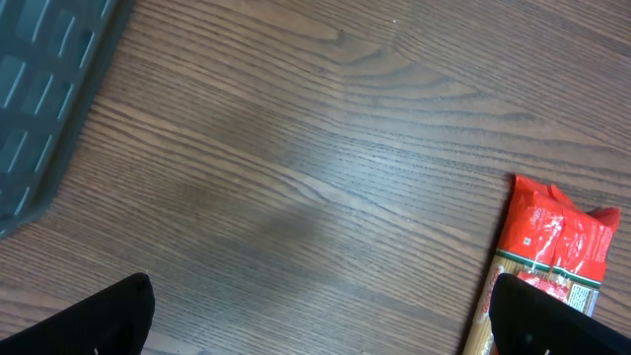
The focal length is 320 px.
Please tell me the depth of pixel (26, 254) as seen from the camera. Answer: 249mm
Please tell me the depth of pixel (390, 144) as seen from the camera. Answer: 270mm
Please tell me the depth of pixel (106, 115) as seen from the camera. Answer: 253mm
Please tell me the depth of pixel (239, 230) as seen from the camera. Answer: 260mm
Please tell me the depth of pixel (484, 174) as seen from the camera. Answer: 276mm
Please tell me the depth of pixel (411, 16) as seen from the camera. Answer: 272mm
